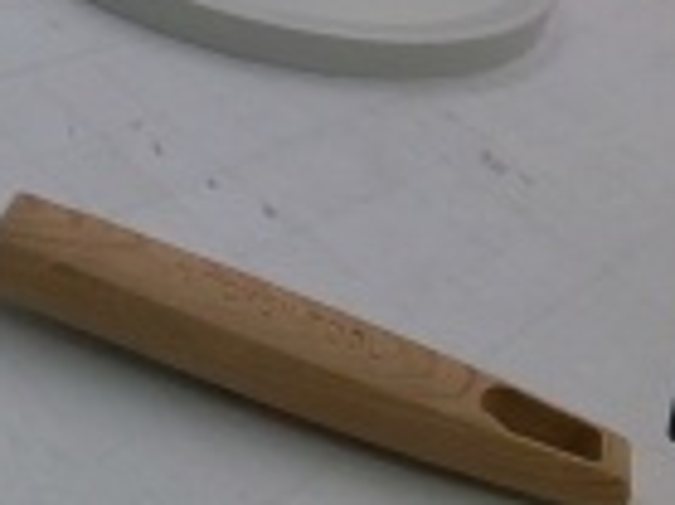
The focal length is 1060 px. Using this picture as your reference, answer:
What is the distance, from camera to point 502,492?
0.667 feet

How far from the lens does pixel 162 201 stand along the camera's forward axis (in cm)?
23.5

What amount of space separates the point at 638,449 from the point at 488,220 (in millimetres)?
69

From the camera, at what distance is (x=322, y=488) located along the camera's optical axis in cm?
19.0

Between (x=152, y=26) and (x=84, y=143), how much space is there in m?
0.062

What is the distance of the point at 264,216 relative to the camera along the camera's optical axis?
243 millimetres

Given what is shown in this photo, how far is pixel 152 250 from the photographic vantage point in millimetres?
193

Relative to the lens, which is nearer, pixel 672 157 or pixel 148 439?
pixel 148 439

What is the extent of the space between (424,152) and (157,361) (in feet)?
0.372

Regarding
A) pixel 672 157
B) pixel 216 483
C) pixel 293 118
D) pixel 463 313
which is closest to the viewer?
pixel 216 483

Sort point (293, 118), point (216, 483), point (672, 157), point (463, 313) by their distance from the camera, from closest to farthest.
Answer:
point (216, 483), point (463, 313), point (293, 118), point (672, 157)

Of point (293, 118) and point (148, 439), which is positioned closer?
point (148, 439)

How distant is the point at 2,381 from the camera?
0.596ft

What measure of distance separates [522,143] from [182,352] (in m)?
0.147

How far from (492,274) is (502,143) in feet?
0.198

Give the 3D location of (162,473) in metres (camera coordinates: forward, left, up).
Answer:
(0.180, 0.030, -0.038)

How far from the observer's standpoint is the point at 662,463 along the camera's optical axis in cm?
22.4

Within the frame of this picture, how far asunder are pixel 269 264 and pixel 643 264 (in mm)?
99

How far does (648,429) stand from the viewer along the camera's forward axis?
0.756 feet

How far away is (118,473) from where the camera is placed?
176mm

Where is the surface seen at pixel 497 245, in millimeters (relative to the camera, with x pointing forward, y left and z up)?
(263, -36, 2)

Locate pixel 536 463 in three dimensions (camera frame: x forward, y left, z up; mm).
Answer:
(196, -33, -37)
